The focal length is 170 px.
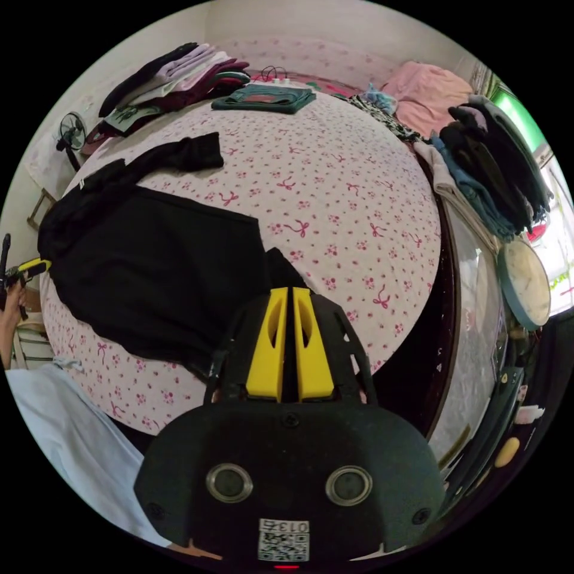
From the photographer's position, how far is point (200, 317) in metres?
0.164

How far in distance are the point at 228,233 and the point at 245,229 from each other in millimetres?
22

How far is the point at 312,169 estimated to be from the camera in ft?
0.773

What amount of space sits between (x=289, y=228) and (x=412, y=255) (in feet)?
0.652

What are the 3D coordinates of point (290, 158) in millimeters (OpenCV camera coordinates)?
(6, -228, 238)

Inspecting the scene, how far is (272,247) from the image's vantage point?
193 millimetres

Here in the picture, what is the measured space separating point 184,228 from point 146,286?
3.38 inches

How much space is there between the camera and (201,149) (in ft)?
0.637

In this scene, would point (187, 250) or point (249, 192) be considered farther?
point (249, 192)

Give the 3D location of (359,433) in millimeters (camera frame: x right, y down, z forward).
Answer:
(23, 45, 39)

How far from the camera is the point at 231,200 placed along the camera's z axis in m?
0.203

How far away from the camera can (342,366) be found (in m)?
0.067

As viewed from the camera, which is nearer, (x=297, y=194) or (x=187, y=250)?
(x=187, y=250)

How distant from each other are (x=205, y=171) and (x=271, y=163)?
11.1 cm

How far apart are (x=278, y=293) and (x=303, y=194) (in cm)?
18.0

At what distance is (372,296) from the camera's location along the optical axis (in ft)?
0.632

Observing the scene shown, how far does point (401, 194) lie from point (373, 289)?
0.755 feet

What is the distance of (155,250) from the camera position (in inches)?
6.65

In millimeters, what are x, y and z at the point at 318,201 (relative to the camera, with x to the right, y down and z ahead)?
(44, -128, 218)

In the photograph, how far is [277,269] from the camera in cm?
18.1
